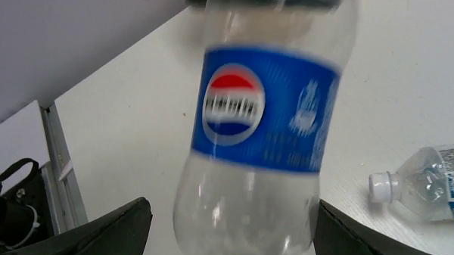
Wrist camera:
Input: Check whether the labelled bottle at [440, 183] sits less than 5 inches away from the jaw tips. Return a boolean.
Output: false
